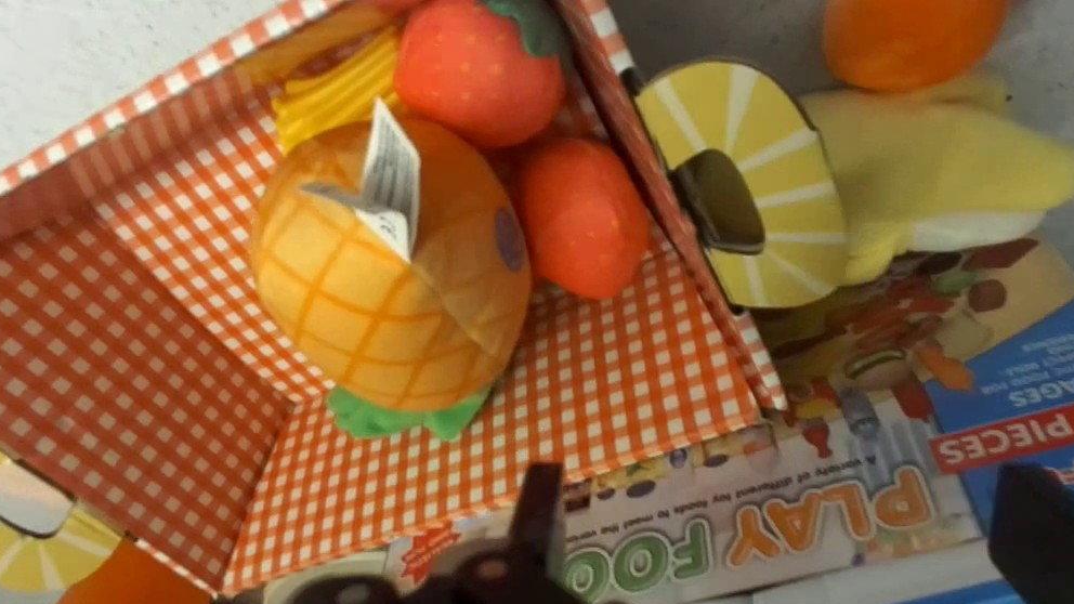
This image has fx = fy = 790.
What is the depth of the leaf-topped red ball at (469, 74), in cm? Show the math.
Physical size ≈ 5.2 cm
Endpoints: (395, 74), (561, 74)
Size in pixels = 561 − 395 = 166 px
Depth = focal length × physical size / size in pixels = 790 × 5.2 / 166 = 24.7 cm
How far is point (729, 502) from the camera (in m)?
0.268
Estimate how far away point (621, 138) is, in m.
0.268
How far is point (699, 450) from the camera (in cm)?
28.9
